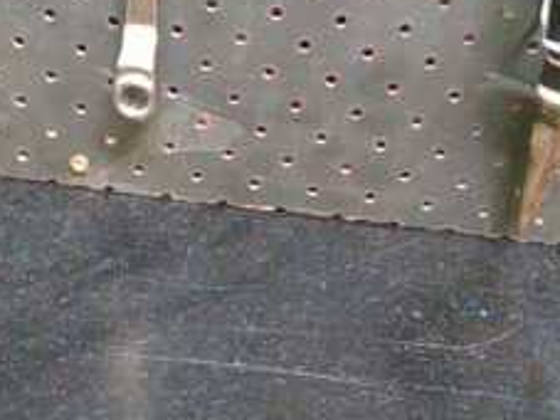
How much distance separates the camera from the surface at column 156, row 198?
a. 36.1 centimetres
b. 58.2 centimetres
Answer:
a. 36.1 centimetres
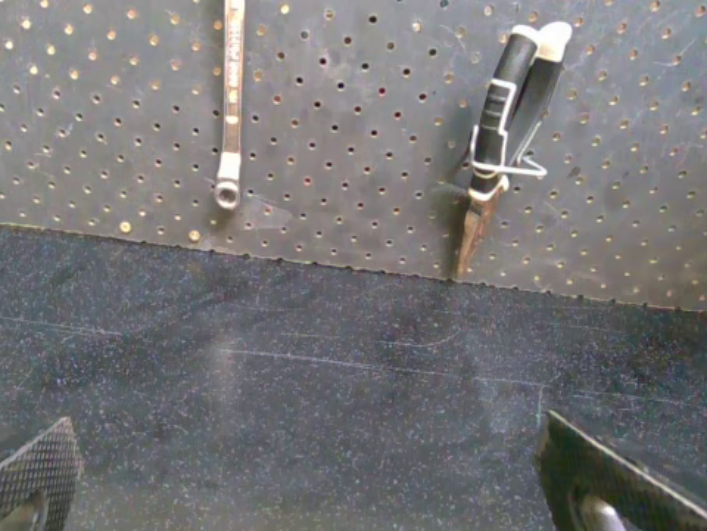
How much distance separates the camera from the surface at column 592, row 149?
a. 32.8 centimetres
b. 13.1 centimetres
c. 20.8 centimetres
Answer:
a. 32.8 centimetres
